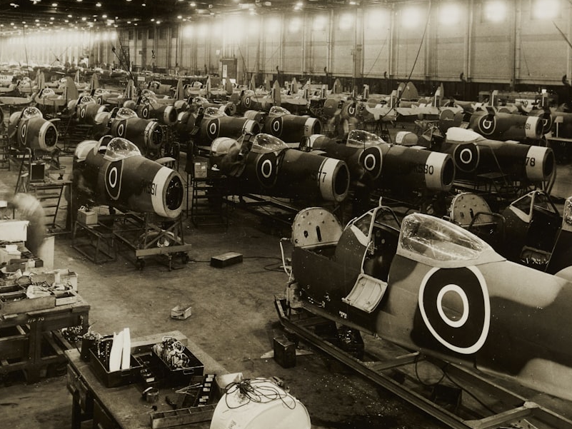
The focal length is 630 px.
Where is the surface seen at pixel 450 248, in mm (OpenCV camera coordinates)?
(1527, 310, 5808)

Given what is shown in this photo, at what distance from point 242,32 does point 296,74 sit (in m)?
8.38

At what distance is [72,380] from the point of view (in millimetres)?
5259

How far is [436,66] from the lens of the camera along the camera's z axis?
3775cm

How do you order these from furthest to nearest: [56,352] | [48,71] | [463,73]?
[48,71], [463,73], [56,352]

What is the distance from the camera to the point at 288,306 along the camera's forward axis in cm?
770

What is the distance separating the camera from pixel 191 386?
449 cm

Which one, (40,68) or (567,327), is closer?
(567,327)

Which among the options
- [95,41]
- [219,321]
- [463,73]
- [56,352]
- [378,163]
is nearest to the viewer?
[56,352]

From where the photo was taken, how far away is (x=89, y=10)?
1968 inches

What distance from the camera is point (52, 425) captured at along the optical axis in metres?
5.67

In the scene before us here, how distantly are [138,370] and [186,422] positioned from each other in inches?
31.4

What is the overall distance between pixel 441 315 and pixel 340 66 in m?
40.0

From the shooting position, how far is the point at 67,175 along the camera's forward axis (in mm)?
17614

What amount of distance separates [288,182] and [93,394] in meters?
8.89

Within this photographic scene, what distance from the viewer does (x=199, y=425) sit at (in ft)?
13.4

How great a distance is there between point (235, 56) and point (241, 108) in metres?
24.0

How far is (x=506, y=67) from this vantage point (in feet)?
111

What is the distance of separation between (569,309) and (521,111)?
75.2 ft

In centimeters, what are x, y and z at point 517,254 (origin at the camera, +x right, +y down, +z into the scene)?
(318, 55, 862)

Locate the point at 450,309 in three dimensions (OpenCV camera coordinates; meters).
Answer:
(1.48, 0.86, 5.66)

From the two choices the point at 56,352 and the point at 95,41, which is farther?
the point at 95,41

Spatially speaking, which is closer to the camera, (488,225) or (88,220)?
(488,225)
